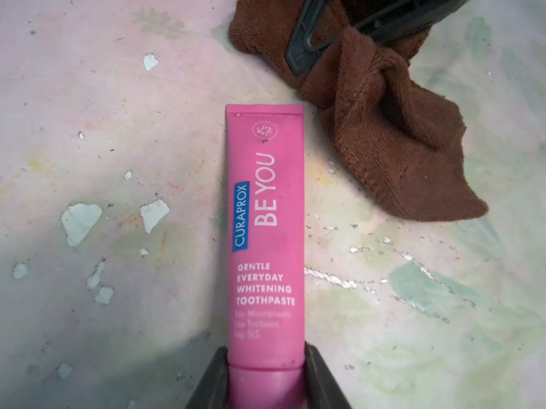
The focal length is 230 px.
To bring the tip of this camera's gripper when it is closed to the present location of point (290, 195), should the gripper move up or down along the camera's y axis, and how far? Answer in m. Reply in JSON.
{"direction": "up", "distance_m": 0.058}

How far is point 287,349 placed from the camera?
0.262 ft

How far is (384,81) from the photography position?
0.120 metres

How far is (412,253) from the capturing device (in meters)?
0.122

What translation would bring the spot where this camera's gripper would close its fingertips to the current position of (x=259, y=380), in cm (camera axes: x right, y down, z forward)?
(-0.2, 0.2, -1.7)

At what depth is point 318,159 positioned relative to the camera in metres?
0.132

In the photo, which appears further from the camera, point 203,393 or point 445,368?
point 445,368

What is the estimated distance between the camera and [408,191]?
12.8 centimetres

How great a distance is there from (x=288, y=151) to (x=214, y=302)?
0.078 meters

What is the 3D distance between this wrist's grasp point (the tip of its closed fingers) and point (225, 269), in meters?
0.036

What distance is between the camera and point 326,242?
11.8cm

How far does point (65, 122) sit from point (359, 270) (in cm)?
17.3

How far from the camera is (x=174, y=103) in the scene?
135 millimetres

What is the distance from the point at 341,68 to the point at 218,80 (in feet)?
0.238

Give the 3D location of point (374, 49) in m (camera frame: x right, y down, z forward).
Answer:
(0.048, -0.069, 0.113)

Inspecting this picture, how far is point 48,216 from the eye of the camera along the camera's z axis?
10.8 cm

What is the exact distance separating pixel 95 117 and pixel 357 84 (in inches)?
5.53

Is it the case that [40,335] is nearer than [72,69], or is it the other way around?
[40,335]

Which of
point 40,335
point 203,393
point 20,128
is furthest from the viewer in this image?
point 20,128

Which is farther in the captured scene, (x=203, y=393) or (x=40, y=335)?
(x=40, y=335)

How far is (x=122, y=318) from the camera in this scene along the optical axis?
3.86 inches

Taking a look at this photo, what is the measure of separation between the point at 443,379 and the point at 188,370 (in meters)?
0.117

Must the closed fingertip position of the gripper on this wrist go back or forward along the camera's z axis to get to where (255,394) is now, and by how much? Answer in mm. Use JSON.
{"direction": "back", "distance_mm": 18}

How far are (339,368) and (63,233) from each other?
0.142m

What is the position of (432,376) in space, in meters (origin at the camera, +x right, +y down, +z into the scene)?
(0.074, 0.075, 0.105)

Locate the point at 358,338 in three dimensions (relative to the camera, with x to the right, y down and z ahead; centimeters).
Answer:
(4.0, 5.9, 10.6)

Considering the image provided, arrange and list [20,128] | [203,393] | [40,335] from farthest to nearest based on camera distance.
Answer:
1. [20,128]
2. [40,335]
3. [203,393]
